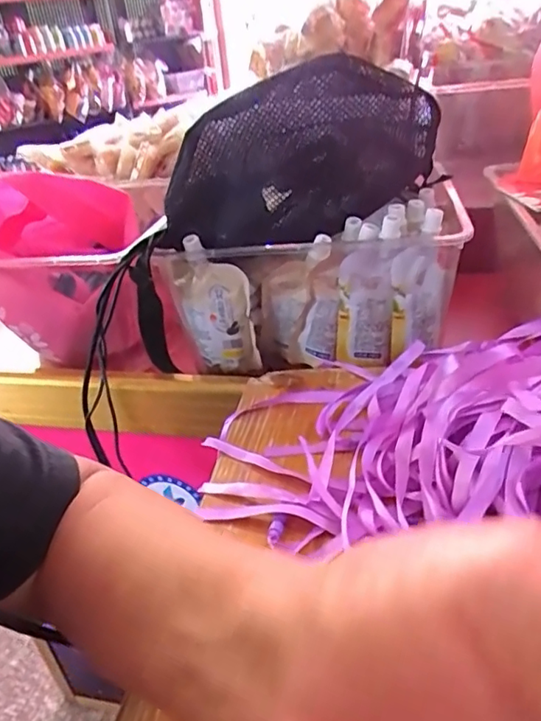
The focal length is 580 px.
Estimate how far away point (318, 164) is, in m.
0.477
